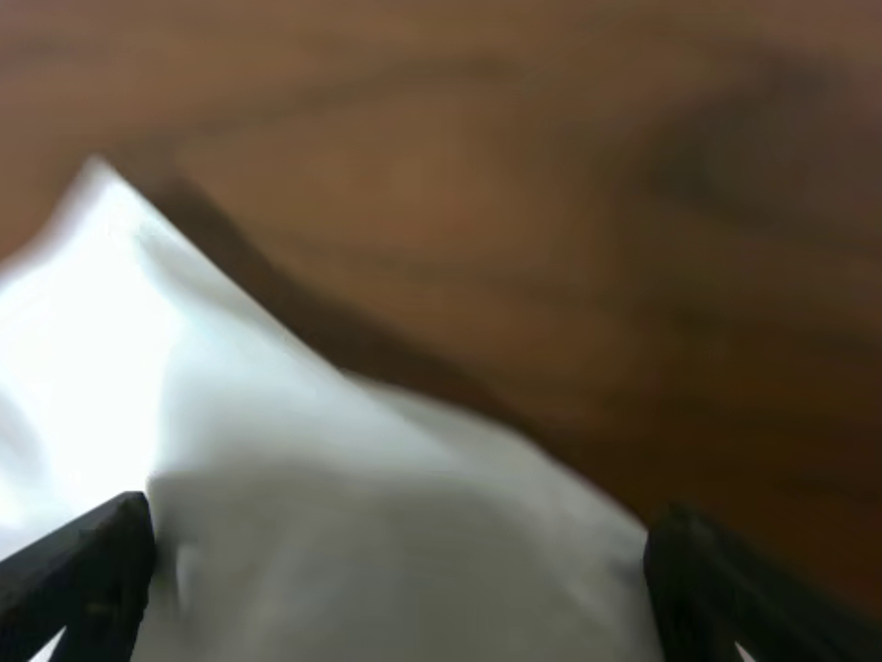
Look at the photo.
L/R offset to the white garment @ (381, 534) from the tips? Answer: 0.1 in to the left
Can you tell how far the white garment is from the camera? Answer: 4.1 in
